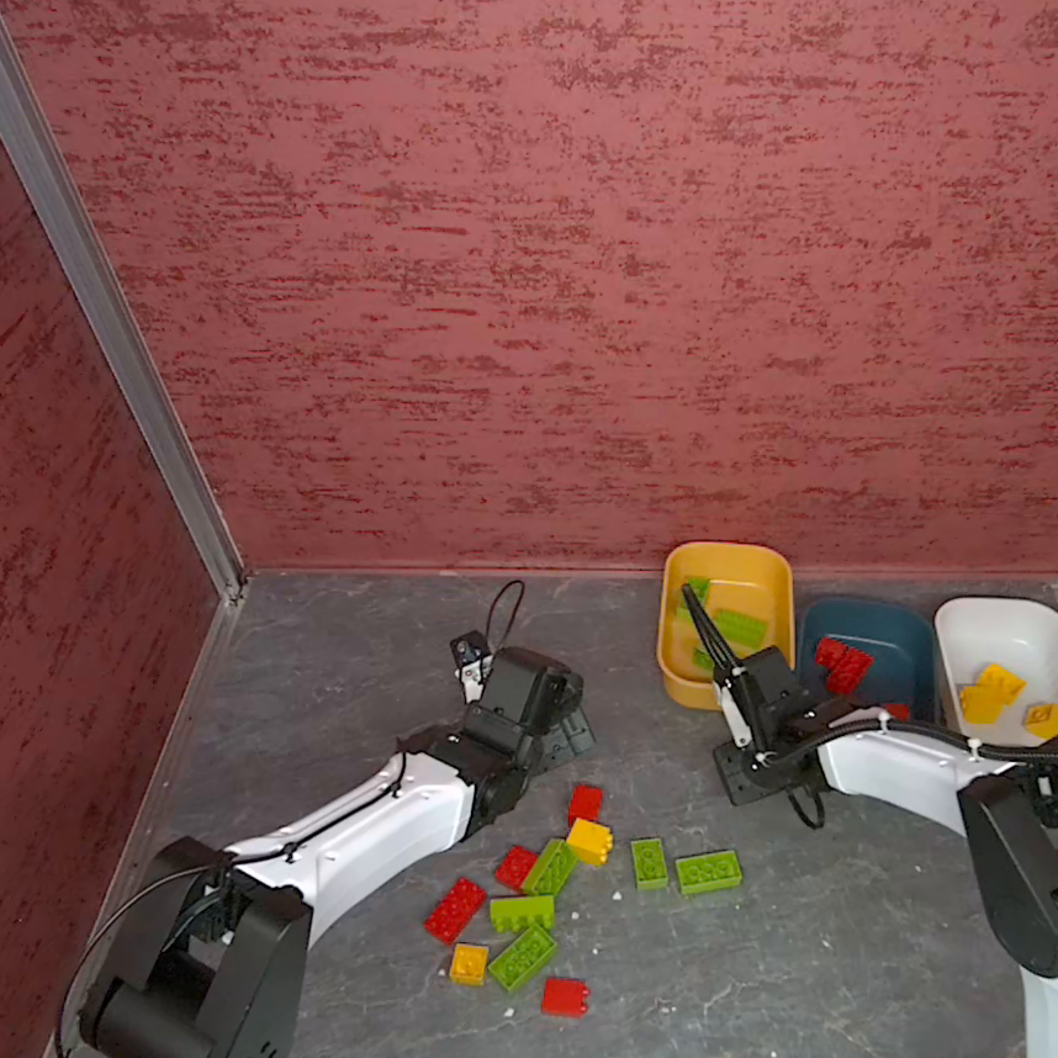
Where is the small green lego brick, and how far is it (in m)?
(650, 861), 0.947 m
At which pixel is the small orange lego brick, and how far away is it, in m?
(469, 966), 0.883 m
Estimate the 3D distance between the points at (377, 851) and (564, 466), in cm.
67.9
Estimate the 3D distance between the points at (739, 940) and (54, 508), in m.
0.815
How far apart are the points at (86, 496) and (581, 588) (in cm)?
59.2
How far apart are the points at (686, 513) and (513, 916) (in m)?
0.572
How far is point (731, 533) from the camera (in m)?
1.216
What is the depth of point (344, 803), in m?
0.566
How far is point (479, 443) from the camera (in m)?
1.096
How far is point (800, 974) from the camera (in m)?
0.891
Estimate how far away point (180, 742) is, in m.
1.117
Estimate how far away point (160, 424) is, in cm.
105.2
